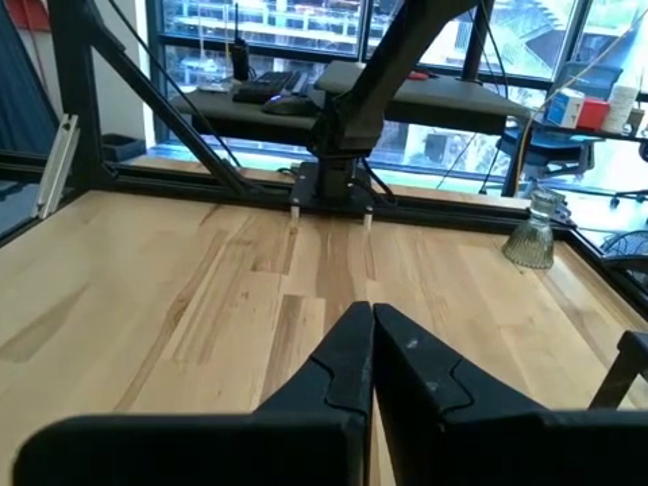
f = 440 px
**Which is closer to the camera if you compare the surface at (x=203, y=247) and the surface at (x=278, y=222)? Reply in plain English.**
The surface at (x=203, y=247) is nearer the lens.

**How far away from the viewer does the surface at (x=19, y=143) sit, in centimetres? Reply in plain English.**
It's roughly 262.9 centimetres from the lens.

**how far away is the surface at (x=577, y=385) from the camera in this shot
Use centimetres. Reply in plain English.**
About 37.7 centimetres.

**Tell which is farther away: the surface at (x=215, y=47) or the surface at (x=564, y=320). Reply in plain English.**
The surface at (x=215, y=47) is the farther one.

